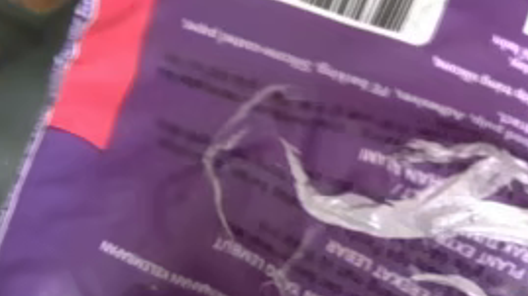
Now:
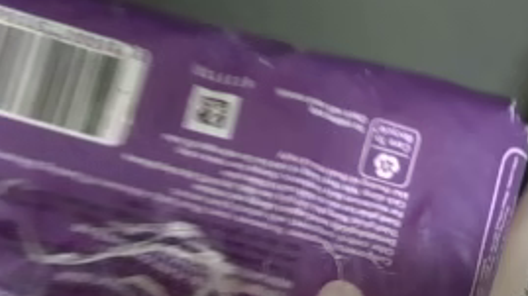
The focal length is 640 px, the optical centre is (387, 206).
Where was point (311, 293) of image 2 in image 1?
out of view
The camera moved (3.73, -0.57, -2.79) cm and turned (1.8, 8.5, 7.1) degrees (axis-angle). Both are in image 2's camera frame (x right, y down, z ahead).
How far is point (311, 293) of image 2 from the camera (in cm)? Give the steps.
Same point in image 1: out of view, so can't triangulate
Depth: about 11.3 cm
